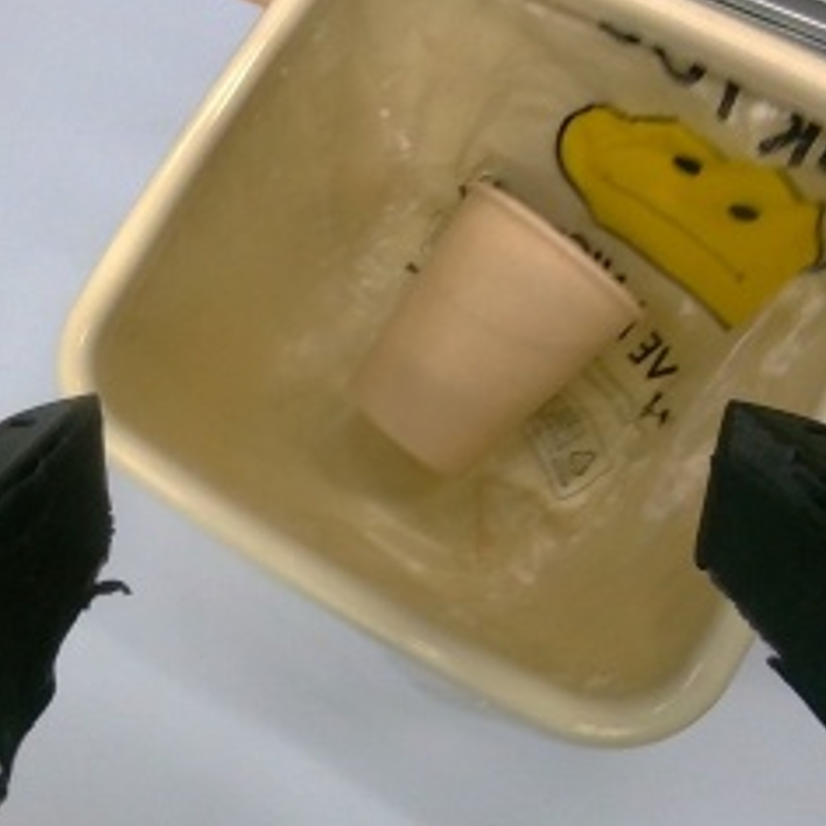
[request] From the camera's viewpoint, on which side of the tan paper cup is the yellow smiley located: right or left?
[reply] right
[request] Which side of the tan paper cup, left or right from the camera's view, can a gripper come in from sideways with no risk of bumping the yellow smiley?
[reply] left
